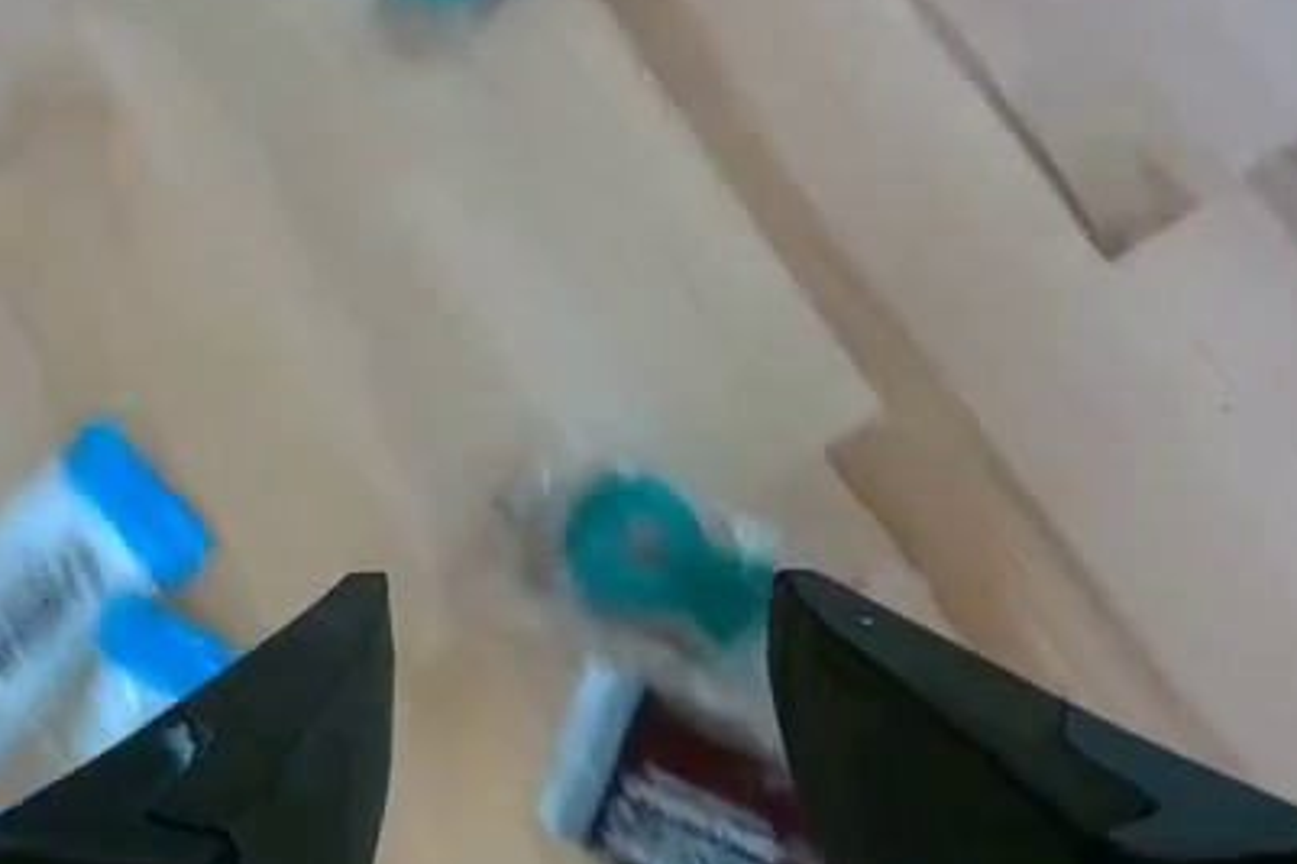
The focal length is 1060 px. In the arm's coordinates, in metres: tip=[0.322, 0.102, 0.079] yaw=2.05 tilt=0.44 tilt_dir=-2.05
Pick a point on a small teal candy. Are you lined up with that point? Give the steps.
Small teal candy: pixel (654, 574)
Going straight down, the gripper lands at: (687, 548)
Offset right in the picture ≈ -0.006 m
Offset up in the picture ≈ -0.005 m
Picture right, in the arm's axes = (cos(yaw), sin(yaw)) = (cos(2.05), sin(2.05)) = (-0.461, 0.887)
Picture up, in the arm's axes = (-sin(yaw), cos(yaw)) = (-0.887, -0.461)
Move = offset right × picture right + offset up × picture up = -0.006 × (-0.461, 0.887) + (-0.005) × (-0.887, -0.461) = (0.007, -0.003) m
Target = tip + move = (0.322, 0.102) + (0.007, -0.003) = (0.329, 0.099) m
Distance to move = √(0.007² + (-0.003)²) = 0.008 m
Lined up (within 0.02 m)? 0.008 < 0.02, so yes
